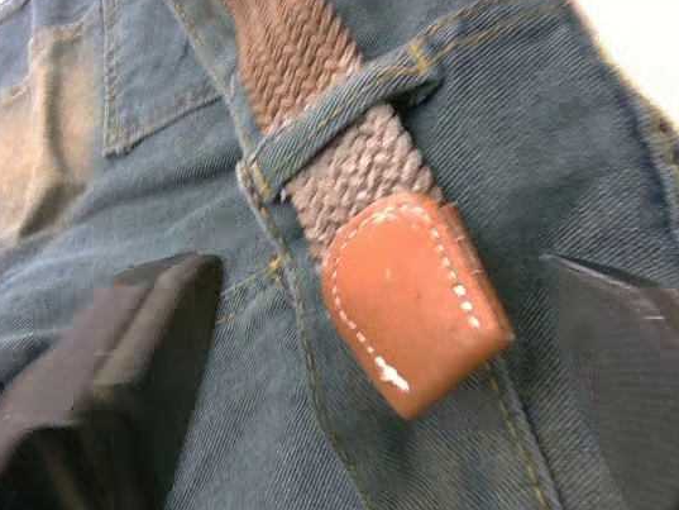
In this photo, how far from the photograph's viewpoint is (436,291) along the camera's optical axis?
0.097 meters

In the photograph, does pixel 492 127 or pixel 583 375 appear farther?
pixel 492 127

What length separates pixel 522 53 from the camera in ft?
0.378

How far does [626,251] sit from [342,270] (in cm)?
6.1

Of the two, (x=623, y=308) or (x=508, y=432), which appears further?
(x=508, y=432)

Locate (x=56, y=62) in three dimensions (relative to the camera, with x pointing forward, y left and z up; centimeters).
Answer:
(23.4, 13.3, 9.0)

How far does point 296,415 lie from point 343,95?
3.14 inches

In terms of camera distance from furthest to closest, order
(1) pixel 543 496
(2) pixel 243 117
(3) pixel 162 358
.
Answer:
(2) pixel 243 117 → (1) pixel 543 496 → (3) pixel 162 358

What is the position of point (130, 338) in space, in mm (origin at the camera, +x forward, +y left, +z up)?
(65, 27, -11)

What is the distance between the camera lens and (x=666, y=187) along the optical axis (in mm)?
100

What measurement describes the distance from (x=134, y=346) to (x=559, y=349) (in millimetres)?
74

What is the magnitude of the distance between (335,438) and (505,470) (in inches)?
1.58

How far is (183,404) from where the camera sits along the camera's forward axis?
76mm

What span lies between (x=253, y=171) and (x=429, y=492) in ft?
0.295

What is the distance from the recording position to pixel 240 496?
129 mm

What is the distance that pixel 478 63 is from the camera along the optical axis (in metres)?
0.116

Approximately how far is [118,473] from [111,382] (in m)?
0.013

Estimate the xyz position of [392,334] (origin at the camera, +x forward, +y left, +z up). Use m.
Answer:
(0.104, -0.011, -0.017)

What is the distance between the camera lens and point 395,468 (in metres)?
0.113

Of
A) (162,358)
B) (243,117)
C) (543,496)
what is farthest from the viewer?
(243,117)

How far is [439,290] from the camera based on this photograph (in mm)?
96

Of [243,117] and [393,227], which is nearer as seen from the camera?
[393,227]

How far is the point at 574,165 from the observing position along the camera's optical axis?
4.12 inches
